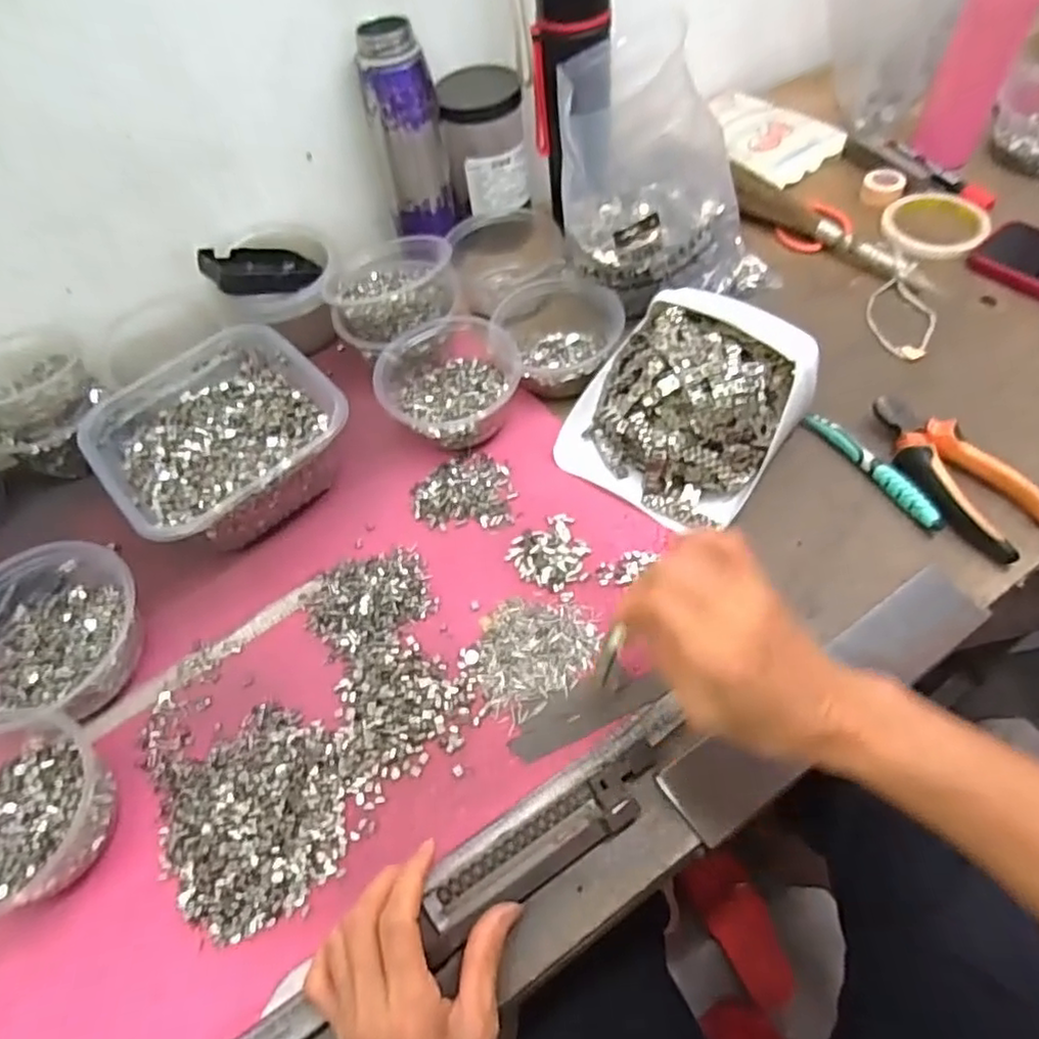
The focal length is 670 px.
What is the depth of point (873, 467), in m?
0.509
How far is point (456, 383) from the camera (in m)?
0.540
